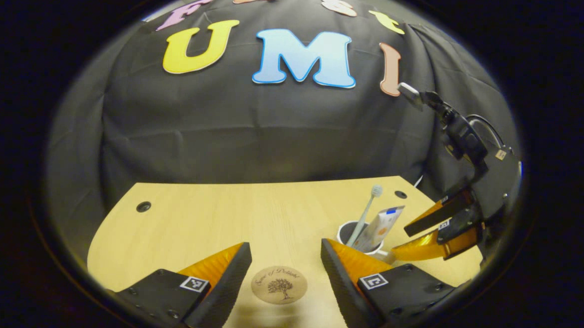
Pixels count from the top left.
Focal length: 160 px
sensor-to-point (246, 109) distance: 55.1cm
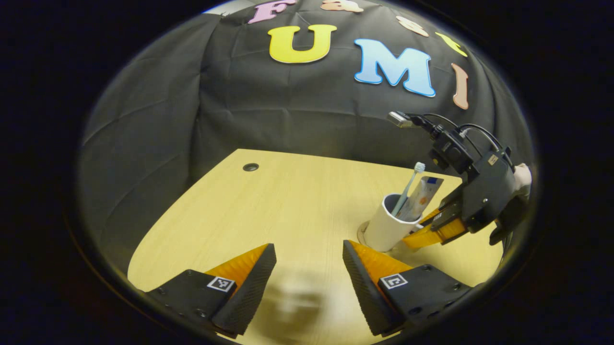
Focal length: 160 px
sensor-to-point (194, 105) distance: 61.2cm
